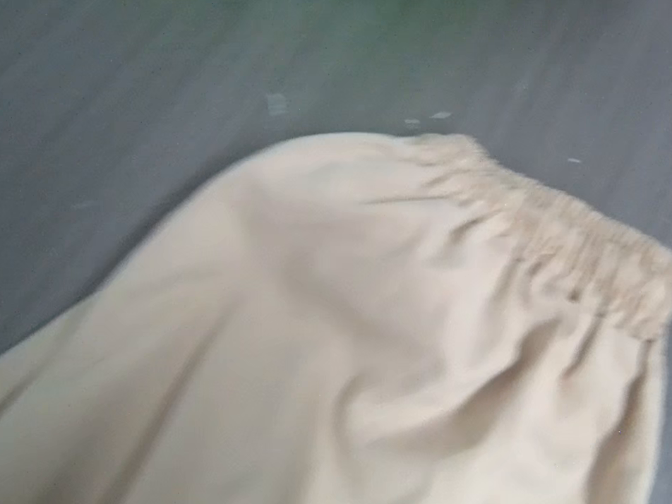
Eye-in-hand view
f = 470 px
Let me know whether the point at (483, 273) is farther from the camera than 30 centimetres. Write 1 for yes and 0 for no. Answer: 0
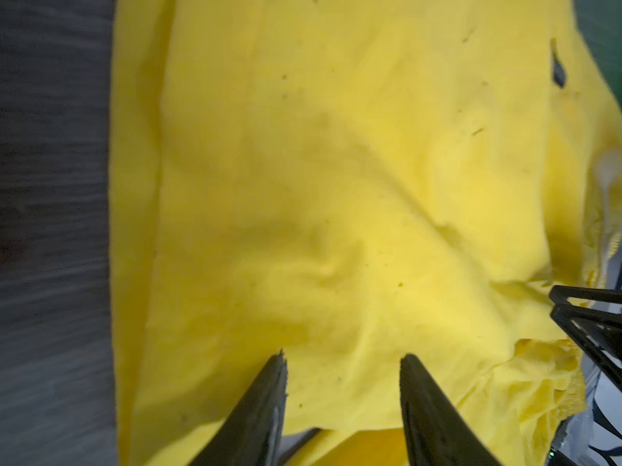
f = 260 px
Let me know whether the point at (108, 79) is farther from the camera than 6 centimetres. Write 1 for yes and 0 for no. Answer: 1
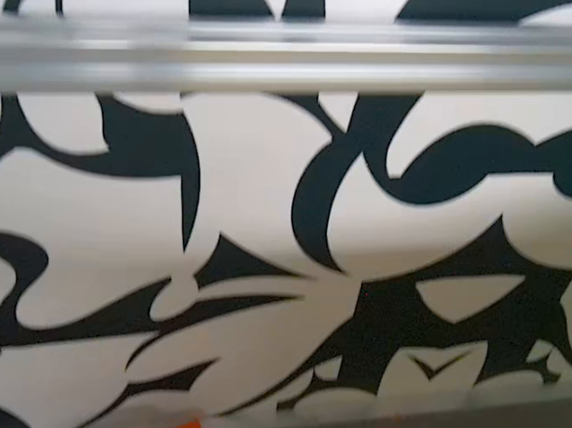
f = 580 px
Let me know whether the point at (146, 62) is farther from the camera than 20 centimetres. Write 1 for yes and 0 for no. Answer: 1
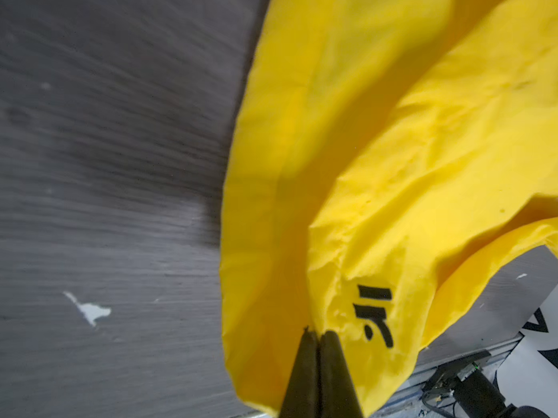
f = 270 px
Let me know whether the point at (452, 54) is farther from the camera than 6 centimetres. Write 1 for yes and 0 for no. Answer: 1
